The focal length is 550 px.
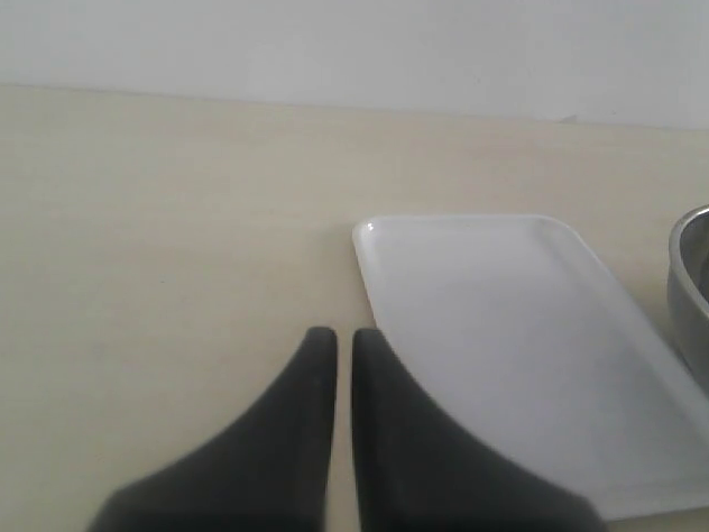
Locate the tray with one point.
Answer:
[503,331]

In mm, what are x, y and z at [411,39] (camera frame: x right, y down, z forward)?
(63, -250, 603)

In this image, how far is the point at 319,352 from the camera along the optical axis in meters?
0.105

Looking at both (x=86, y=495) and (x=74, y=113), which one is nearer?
(x=86, y=495)

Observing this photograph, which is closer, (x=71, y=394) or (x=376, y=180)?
(x=71, y=394)

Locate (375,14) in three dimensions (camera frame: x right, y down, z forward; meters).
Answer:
(0.022, -0.269, 0.580)

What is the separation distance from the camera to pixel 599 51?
63.8cm

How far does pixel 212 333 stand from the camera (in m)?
0.339

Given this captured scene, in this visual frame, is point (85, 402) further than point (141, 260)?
No

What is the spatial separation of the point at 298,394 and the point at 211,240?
0.346 m

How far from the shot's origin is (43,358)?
0.314 m

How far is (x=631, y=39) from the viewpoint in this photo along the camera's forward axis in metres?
0.633

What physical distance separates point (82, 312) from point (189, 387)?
95 millimetres

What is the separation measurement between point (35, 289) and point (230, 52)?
34.7cm

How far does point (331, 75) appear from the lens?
62.1 centimetres

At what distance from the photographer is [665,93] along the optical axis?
681 mm

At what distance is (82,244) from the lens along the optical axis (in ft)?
1.306

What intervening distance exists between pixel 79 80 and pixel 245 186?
0.880 ft
